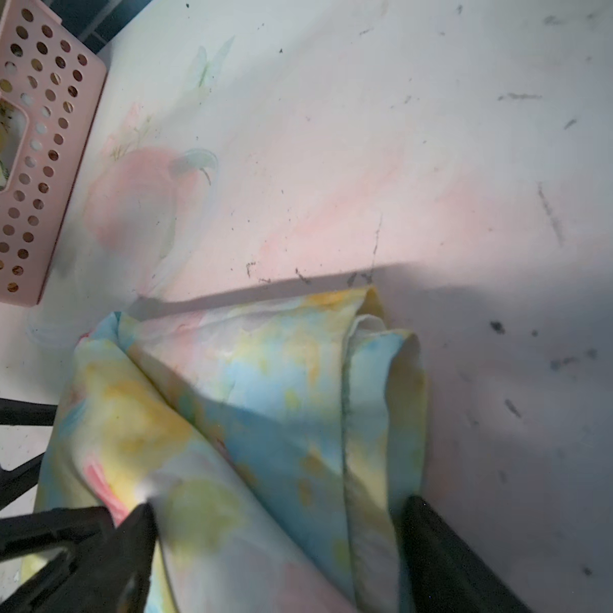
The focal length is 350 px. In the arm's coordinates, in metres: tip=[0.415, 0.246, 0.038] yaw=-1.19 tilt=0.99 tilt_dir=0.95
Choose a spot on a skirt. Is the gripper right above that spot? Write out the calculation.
Skirt: pixel (254, 397)
Going straight down, the gripper lands at: (270, 518)
Gap right in the picture ≈ -0.007 m
Gap up in the picture ≈ 0.031 m
Picture right, in the arm's axes = (cos(yaw), sin(yaw)) = (cos(-1.19), sin(-1.19)) = (0.372, -0.928)
Picture up, in the arm's axes = (-sin(yaw), cos(yaw)) = (0.928, 0.372)
Move = gap right × picture right + gap up × picture up = -0.007 × (0.372, -0.928) + 0.031 × (0.928, 0.372) = (0.026, 0.018) m
Target = tip + move = (0.415, 0.246) + (0.026, 0.018) = (0.441, 0.264) m
Distance to move = √(0.026² + 0.018²) = 0.032 m
Lined up (within 0.02 m)? 0.032 ≥ 0.02, so no
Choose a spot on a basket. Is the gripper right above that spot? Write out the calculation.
Basket: pixel (15, 159)
Going straight down, the gripper lands at: (270, 518)
Gap right in the picture ≈ -0.258 m
Gap up in the picture ≈ 0.235 m
Picture right, in the arm's axes = (cos(yaw), sin(yaw)) = (cos(-1.19), sin(-1.19)) = (0.372, -0.928)
Picture up, in the arm's axes = (-sin(yaw), cos(yaw)) = (0.928, 0.372)
Move = gap right × picture right + gap up × picture up = -0.258 × (0.372, -0.928) + 0.235 × (0.928, 0.372) = (0.122, 0.327) m
Target = tip + move = (0.415, 0.246) + (0.122, 0.327) = (0.537, 0.573) m
Distance to move = √(0.122² + 0.327²) = 0.349 m
Lined up (within 0.02 m)? 0.349 ≥ 0.02, so no
